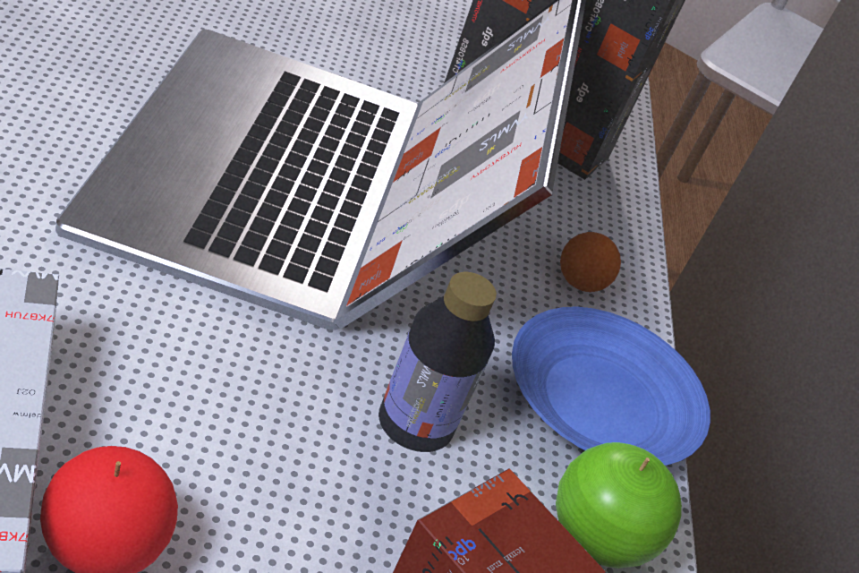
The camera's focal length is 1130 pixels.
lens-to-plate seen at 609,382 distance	852 millimetres.
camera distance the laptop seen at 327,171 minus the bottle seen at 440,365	230 millimetres.
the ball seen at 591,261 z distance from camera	897 millimetres.
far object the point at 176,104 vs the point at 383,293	The point at 176,104.
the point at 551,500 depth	755 millimetres.
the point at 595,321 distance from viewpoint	875 millimetres.
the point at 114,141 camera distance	899 millimetres.
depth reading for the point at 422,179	880 millimetres.
